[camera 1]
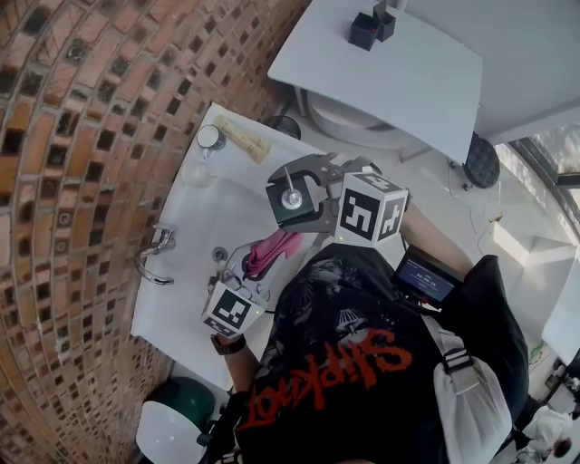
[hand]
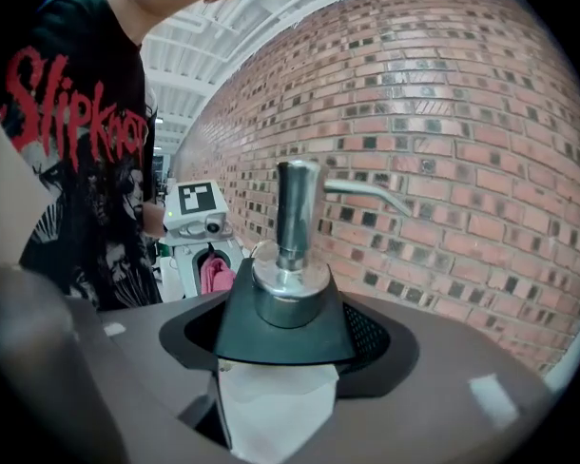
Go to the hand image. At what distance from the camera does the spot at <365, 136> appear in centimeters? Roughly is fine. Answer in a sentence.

The spot at <365, 136> is at a depth of 38 cm.

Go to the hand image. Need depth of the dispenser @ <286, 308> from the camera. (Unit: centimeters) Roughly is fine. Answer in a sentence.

From where the picture was taken, the dispenser @ <286, 308> is about 7 cm away.

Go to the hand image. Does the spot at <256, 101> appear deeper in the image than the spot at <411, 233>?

Yes

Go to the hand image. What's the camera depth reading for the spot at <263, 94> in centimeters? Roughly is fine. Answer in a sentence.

Measured from the camera, the spot at <263, 94> is 67 cm away.

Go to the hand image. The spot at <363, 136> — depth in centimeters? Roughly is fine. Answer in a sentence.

Along the camera's viewing axis, the spot at <363, 136> is 38 cm out.

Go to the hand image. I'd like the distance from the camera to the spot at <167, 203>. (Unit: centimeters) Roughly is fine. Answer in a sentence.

From where the picture was taken, the spot at <167, 203> is about 17 cm away.

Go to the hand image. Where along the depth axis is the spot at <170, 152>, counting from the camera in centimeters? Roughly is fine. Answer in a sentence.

The photo places the spot at <170, 152> at a depth of 342 cm.

